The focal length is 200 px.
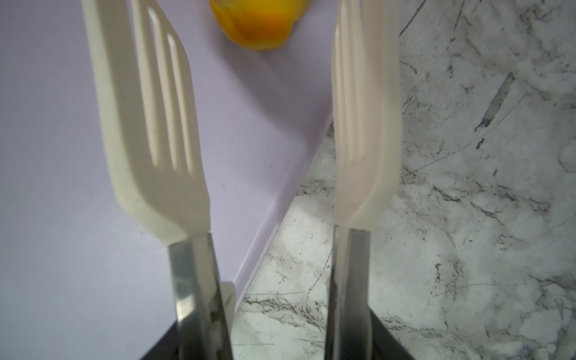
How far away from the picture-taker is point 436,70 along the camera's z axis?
0.484 ft

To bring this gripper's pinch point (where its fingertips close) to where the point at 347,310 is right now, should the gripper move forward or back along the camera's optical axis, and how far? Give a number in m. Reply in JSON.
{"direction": "back", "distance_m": 0.040}

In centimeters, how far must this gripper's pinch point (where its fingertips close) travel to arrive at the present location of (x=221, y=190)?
7.5

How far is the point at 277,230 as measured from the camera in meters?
0.153

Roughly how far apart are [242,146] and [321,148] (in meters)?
0.057

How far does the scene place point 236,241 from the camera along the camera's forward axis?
0.150 m

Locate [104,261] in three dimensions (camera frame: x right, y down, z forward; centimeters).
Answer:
(-12.3, 5.7, 14.1)

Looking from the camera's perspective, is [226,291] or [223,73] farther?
[223,73]

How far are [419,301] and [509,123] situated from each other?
0.529 feet

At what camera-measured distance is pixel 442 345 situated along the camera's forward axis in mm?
204

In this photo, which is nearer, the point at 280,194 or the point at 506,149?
the point at 280,194

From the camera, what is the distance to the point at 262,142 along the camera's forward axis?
0.455 feet

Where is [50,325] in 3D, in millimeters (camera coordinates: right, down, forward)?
(-166, 102, 146)

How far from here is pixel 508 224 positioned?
0.603 ft

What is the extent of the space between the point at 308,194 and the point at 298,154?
3.0cm

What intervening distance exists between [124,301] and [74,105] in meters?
0.129

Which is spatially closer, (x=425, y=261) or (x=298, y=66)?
(x=298, y=66)

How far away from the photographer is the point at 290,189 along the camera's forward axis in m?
0.148

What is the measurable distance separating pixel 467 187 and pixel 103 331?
0.309 m

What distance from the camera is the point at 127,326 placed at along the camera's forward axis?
153 millimetres

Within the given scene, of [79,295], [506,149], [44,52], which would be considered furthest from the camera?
[506,149]

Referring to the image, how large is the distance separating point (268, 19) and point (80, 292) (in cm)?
20.7

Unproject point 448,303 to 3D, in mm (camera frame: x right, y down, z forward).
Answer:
(162, 116, 194)

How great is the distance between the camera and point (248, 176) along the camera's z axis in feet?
0.466

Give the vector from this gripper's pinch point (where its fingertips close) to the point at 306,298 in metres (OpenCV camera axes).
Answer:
(0.021, 0.048, 0.077)

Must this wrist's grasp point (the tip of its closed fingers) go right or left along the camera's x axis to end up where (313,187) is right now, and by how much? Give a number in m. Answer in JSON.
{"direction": "right", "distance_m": 0.024}

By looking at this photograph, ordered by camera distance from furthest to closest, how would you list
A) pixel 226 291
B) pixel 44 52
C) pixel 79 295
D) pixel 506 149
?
pixel 506 149
pixel 79 295
pixel 44 52
pixel 226 291
